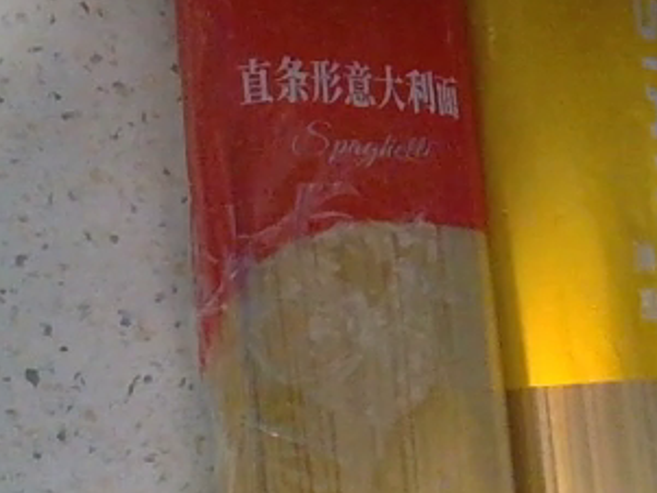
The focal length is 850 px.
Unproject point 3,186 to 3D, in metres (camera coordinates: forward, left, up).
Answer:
(0.203, 0.080, 0.015)

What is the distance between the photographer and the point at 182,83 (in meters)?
0.220

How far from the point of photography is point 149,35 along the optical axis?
0.755 feet

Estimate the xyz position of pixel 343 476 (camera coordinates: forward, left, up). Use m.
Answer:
(0.195, -0.003, -0.053)

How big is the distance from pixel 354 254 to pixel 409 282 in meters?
0.016

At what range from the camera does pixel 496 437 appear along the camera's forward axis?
0.218 metres

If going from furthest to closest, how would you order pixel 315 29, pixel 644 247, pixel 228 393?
pixel 644 247, pixel 315 29, pixel 228 393

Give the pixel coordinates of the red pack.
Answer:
(343, 382)

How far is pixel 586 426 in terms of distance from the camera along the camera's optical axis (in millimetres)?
231

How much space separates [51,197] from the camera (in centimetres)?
20.8

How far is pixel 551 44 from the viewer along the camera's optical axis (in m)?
0.252

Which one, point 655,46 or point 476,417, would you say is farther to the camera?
point 655,46

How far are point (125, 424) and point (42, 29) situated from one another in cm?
10.4

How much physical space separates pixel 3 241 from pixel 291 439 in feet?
0.277

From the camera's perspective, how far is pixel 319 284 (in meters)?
0.204

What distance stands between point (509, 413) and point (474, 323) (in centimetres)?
2.8

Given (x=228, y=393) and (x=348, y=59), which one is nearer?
(x=228, y=393)

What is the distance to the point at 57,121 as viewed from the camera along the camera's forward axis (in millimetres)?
213
